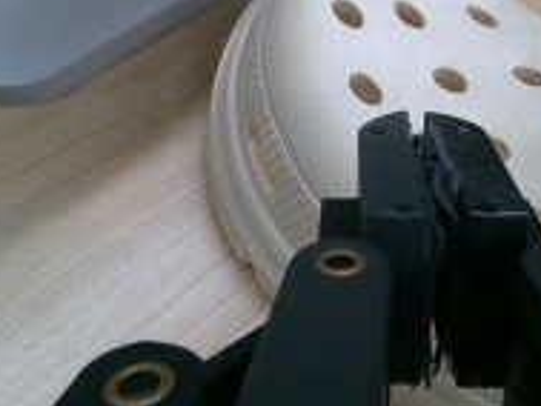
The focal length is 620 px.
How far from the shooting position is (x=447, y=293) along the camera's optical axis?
83 mm

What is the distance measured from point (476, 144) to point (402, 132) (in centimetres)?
1.5

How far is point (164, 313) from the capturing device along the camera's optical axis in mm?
187

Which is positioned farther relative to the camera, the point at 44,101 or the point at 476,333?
the point at 44,101

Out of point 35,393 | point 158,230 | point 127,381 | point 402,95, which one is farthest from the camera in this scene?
point 158,230

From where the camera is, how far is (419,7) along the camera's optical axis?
160mm

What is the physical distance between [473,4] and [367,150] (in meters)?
0.090

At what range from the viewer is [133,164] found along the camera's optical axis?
204mm

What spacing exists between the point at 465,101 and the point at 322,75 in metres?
0.036

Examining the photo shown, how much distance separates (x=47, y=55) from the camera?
20.3 centimetres

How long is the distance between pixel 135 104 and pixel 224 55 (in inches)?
1.55

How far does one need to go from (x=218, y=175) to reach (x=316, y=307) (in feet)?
0.397

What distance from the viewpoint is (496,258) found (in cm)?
7.9

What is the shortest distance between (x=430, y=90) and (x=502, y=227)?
0.080 meters

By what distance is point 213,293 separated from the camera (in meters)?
0.191

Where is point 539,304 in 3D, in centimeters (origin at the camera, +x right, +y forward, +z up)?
(3.0, 6.8, -1.2)

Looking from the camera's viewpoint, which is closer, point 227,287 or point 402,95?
point 402,95

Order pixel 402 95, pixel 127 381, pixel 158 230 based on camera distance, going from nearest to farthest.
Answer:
pixel 127 381
pixel 402 95
pixel 158 230

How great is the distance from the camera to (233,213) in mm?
182

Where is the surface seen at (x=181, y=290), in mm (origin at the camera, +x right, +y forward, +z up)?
(-25, 190, -25)

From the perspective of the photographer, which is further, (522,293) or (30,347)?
(30,347)

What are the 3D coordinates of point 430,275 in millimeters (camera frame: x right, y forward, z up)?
(22, 84, -10)

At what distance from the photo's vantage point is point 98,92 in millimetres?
212
